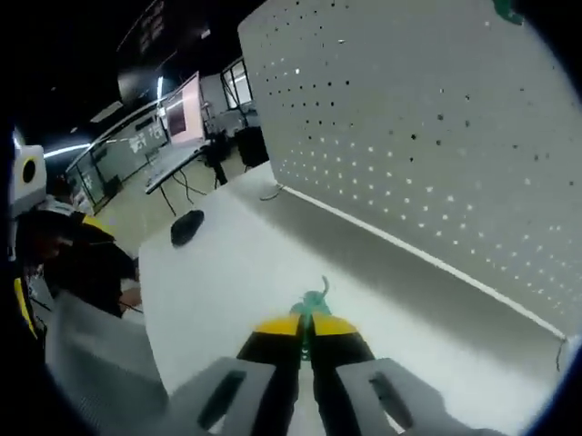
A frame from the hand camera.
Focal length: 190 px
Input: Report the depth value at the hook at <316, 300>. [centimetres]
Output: 20.9 centimetres
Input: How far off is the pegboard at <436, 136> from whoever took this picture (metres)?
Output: 0.132 metres
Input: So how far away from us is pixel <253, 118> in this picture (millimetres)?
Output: 2673 millimetres
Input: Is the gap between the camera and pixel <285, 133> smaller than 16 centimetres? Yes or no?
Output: no
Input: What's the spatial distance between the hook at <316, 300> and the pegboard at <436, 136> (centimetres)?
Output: 21.4 centimetres
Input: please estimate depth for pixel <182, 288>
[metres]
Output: 0.256 metres
